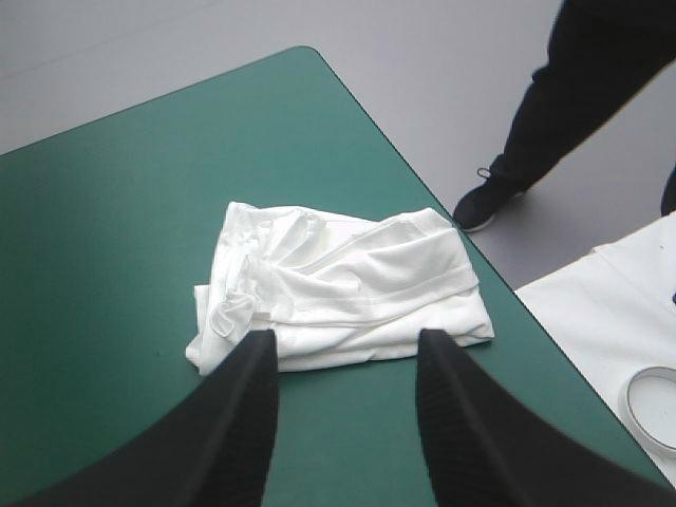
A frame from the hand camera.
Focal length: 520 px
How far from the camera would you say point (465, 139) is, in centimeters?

Roughly 155.8 cm from the viewpoint.

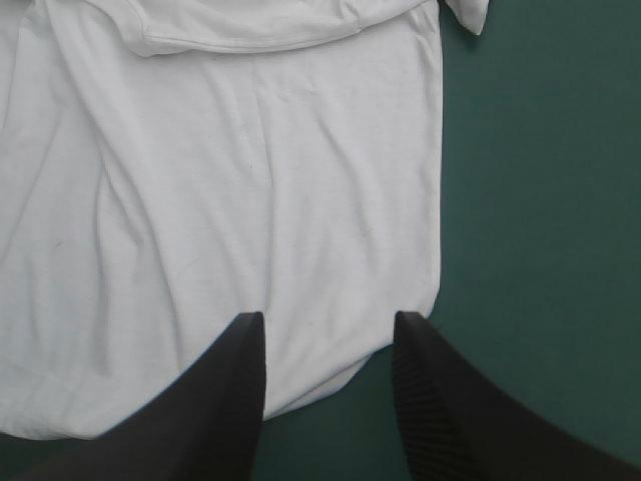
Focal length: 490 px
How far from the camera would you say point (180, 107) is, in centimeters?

Roughly 40.8 cm from the viewpoint.

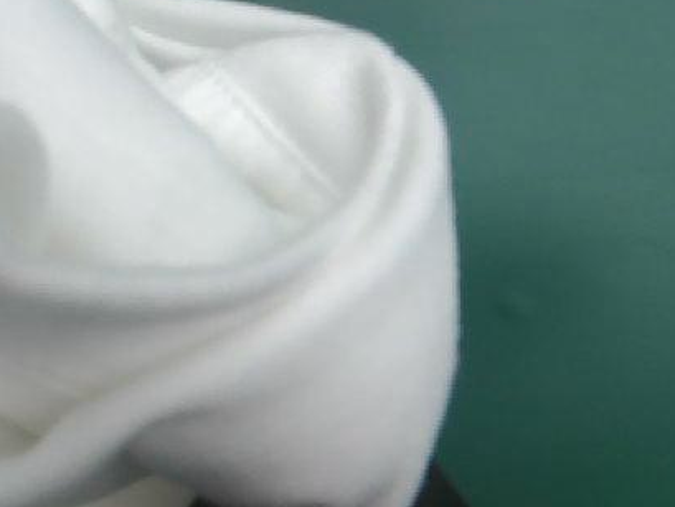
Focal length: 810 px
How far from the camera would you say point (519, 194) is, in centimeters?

Roughly 14.7 cm from the viewpoint.

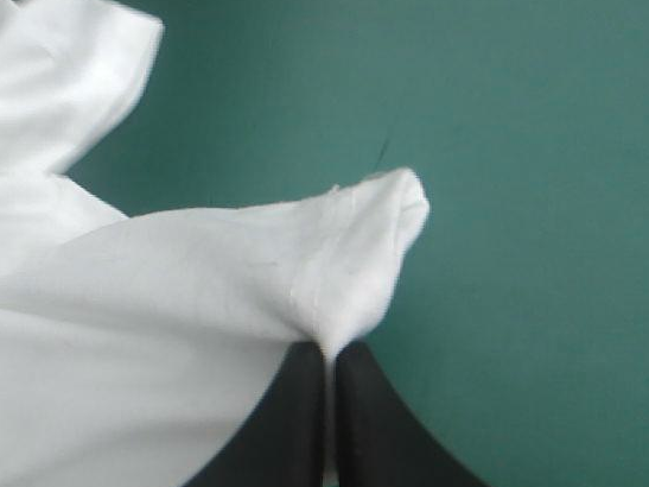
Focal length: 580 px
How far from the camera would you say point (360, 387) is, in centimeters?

Roughly 9.7 cm from the viewpoint.

